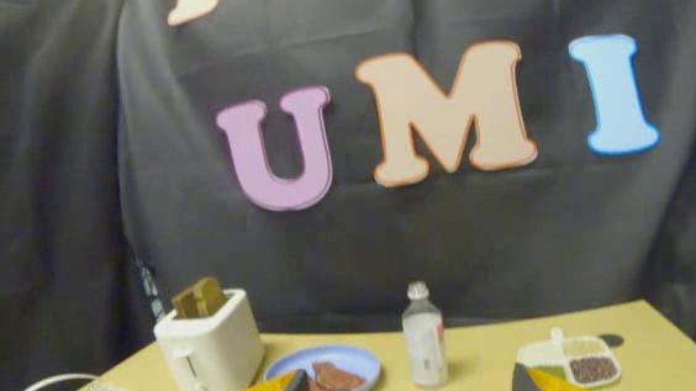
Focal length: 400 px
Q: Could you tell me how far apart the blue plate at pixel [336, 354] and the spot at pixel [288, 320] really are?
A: 338 mm
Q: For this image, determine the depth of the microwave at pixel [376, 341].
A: Microwave not found
